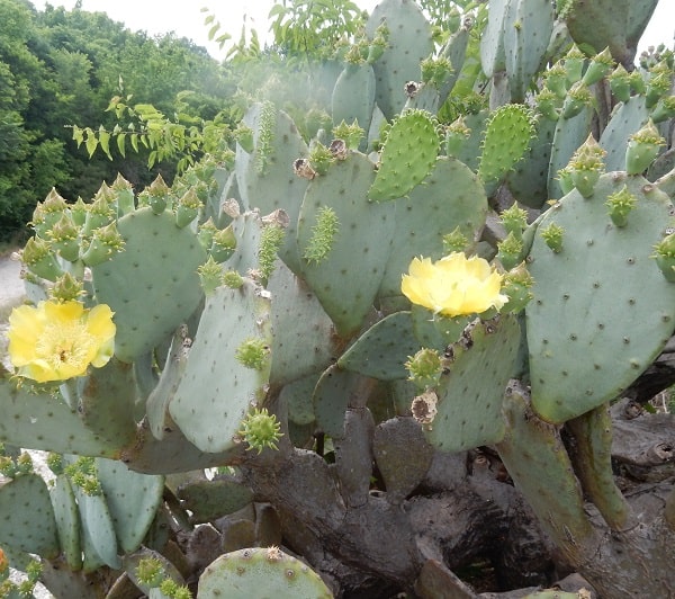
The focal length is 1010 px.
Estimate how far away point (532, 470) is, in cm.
97.3
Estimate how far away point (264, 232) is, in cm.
93.6
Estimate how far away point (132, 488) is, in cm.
113.0
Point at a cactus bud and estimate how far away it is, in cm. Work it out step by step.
Position in the image: (586, 166)
Endpoints: (582, 195), (592, 134)
Apparent span = √((592 - 582)² + (195 - 134)²) = 62 px
Actual span ≈ 5.5 cm
Depth = focal length × actual span / apparent span = 1010 × 5.5 / 62 = 89.6 cm
